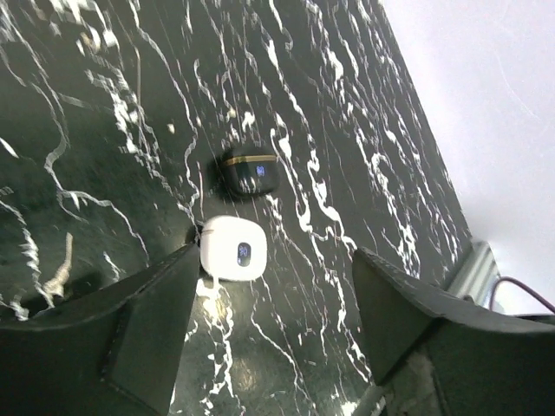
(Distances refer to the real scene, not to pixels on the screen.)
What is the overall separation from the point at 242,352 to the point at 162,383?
15.0 cm

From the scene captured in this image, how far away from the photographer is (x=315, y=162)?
1.200 feet

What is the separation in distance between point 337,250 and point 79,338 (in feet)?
1.016

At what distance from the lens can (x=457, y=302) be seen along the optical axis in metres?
0.087

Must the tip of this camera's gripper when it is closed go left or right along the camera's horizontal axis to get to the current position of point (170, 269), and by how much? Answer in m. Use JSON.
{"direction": "left", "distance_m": 0.034}

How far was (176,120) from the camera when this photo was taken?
0.258 m

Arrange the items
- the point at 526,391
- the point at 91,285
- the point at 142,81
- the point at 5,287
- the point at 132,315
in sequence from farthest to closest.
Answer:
the point at 142,81 > the point at 91,285 > the point at 5,287 > the point at 132,315 > the point at 526,391

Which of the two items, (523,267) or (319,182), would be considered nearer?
(319,182)

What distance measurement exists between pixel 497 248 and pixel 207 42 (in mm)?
692

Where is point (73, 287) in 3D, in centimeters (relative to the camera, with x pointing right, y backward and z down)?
(-11.4, -18.5, 4.2)

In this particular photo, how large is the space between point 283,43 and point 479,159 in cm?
49.4

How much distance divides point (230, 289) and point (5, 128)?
16.9 cm

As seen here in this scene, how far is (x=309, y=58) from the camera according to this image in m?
0.410

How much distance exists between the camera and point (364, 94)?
48.7cm

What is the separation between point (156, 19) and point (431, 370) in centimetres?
30.2

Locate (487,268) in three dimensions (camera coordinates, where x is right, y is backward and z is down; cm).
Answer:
(41.6, -66.7, 11.4)

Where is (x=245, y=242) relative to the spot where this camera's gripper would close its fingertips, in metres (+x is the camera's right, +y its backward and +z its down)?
(-0.022, -0.096, 0.003)

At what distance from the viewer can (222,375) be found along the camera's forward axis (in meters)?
0.232

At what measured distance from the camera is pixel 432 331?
75 millimetres

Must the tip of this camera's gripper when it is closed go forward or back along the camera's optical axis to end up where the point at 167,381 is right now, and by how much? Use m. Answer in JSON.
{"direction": "back", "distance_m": 0.038}

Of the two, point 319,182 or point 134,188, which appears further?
point 319,182

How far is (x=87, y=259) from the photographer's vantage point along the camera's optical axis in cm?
19.3

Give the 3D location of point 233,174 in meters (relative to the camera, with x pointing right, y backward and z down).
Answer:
(-0.035, -0.264, -0.029)

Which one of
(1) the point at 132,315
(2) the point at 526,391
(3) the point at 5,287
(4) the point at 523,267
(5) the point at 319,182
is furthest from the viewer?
(4) the point at 523,267

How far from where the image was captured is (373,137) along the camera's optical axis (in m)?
0.473

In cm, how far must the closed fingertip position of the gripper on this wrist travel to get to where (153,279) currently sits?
6.0

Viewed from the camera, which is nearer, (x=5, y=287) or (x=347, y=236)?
(x=5, y=287)
